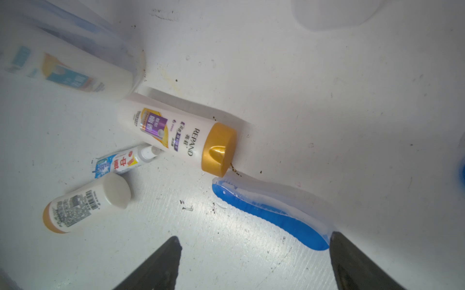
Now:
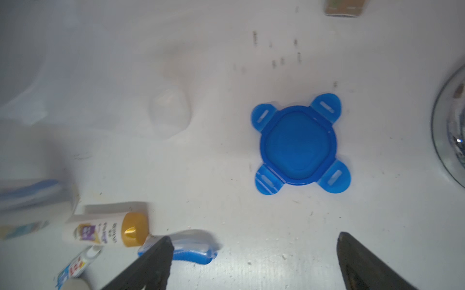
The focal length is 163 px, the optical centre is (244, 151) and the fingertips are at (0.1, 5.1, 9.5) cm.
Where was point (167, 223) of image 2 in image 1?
[263, 163]
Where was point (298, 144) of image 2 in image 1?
out of view
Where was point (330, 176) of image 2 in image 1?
out of view
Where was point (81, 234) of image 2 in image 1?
[144, 123]
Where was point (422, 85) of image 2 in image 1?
out of view
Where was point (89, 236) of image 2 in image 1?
[155, 130]
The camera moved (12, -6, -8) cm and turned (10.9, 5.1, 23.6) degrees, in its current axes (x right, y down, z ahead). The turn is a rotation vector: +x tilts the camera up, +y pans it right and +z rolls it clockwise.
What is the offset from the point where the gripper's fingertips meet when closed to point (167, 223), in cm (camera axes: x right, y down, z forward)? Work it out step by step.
In image 1: (263, 163)
Lens distortion: small
Without the rotation = (263, 163) rotated by (-10.9, -5.1, -23.6) degrees = (259, 188)
Disparity in x = 259 - 167 = 92 px
Pixels from centre = 259 - 244 = 15 px
Depth = (focal length × move right - pixels from centre × move ahead) / disparity = (163 × 12 - 15 × (-8)) / 92 = (1956 - (-120)) / 92 = 2076 / 92 = 22.6 cm
Right of the camera ≈ -10.9 cm
Down from the camera ≈ 9.4 cm
From the fingertips = (right, down, depth) - fingertips = (-10.9, 9.4, 22.6) - (0.1, 5.1, 9.5) = (-11.0, 4.3, 13.1) cm
If I closed now, would that point be between the fingertips? no
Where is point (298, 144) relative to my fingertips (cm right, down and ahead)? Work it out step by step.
In image 1: out of view, so can't triangulate
Depth ≈ 18.8 cm
Right of the camera ≈ 6.1 cm
Down from the camera ≈ -0.7 cm
From the fingertips = (right, down, depth) - fingertips = (6.1, -0.7, 18.8) - (0.1, 5.1, 9.5) = (6.0, -5.8, 9.3) cm
If I closed now, would that point be between the fingertips? no
